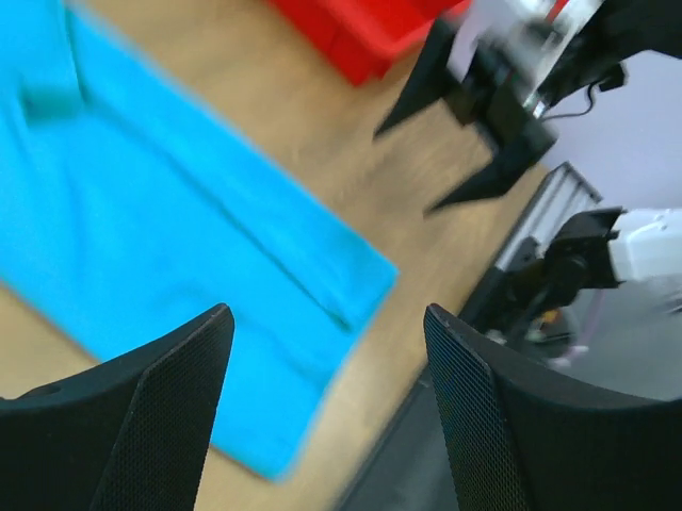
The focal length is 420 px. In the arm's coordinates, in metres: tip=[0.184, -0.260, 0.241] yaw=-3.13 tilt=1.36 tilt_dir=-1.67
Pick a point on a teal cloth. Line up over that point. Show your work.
Teal cloth: pixel (145, 217)
Going straight down, the gripper lands at: (211, 396)
Offset right in the picture: about -0.075 m
Offset up in the picture: about 0.144 m
Picture right, in the arm's axes = (cos(yaw), sin(yaw)) = (cos(-3.13), sin(-3.13)) = (-1.000, -0.012)
Picture up, in the arm's axes = (-sin(yaw), cos(yaw)) = (0.012, -1.000)
Move = offset right * picture right + offset up * picture up = -0.075 * (-1.000, -0.012) + 0.144 * (0.012, -1.000) = (0.077, -0.143) m
Target = tip + move = (0.184, -0.260) + (0.077, -0.143) = (0.261, -0.403) m
Distance to move = sqrt(0.077^2 + (-0.143)^2) = 0.162 m
Lined up already (within 0.02 m)? 0.162 >= 0.02, so no
